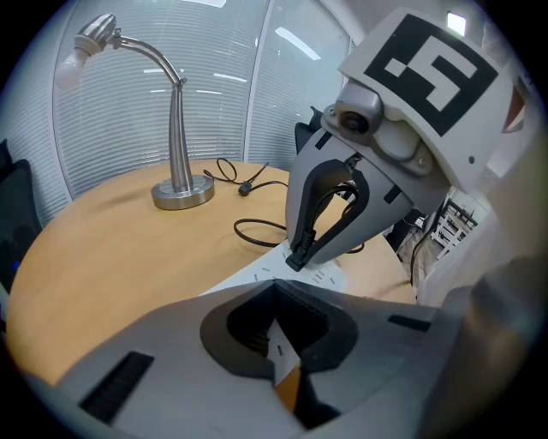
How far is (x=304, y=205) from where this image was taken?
122 mm

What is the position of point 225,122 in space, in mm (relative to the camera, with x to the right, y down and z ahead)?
(-275, -554, 626)

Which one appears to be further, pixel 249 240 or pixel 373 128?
pixel 249 240

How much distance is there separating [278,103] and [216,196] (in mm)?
896

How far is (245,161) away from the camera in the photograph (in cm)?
84.7

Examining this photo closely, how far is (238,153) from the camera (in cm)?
78.8

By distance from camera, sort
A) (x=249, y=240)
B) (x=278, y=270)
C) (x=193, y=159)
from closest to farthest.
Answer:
1. (x=278, y=270)
2. (x=249, y=240)
3. (x=193, y=159)

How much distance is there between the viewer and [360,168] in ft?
0.307

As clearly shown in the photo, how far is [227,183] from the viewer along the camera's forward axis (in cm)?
37.2

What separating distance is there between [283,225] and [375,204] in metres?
0.163

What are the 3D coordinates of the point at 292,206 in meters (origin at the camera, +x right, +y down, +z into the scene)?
(0.019, -0.011, 0.128)

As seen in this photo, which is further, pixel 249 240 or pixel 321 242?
pixel 249 240

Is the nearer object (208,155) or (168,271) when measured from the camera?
(168,271)

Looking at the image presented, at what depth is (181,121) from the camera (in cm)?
18.7

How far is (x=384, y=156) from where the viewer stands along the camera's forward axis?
7.3 cm

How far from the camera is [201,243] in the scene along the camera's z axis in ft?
0.556

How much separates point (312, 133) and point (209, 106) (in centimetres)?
71.0

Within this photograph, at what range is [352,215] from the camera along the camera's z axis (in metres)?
0.101

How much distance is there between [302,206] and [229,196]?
226 millimetres

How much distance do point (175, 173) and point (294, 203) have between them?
26.0 cm

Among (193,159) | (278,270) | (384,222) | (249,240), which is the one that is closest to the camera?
(384,222)

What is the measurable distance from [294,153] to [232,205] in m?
1.048

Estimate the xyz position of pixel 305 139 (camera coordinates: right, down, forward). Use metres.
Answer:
(0.225, -0.545, 0.807)
